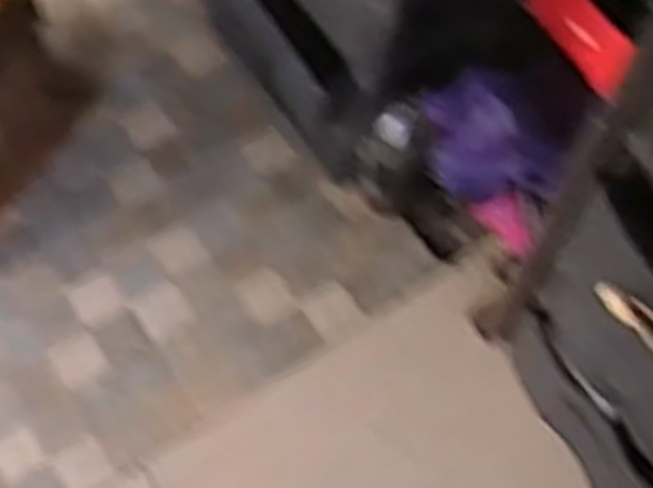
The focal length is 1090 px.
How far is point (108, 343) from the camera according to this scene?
4.907 ft

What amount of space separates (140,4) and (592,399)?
92.6 cm

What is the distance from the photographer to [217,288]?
152.9 centimetres

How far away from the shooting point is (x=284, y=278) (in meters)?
1.53

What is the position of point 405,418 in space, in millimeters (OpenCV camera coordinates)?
(100, 226, 1467)

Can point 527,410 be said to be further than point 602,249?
Yes

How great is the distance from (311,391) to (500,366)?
0.825ft

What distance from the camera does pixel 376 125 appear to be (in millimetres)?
1417

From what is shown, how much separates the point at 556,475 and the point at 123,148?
29.37 inches

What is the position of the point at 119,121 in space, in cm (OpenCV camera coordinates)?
(-31.2, -18.5, 162.4)

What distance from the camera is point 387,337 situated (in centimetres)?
150.8

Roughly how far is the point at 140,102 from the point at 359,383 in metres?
0.54

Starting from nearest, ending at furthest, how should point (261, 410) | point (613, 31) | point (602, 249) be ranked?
point (602, 249) < point (613, 31) < point (261, 410)

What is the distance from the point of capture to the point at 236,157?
5.313 feet

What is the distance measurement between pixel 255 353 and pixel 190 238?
19.0cm

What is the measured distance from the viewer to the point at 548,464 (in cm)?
143.2

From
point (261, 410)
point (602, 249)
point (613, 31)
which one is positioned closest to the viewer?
point (602, 249)

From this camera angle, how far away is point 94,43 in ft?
5.52

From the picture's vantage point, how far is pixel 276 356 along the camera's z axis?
1504 mm

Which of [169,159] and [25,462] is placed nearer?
[25,462]

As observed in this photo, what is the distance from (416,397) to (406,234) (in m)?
0.23

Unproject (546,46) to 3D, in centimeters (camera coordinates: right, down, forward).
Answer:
(27.0, -24.4, 136.7)

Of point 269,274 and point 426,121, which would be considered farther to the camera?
point 269,274
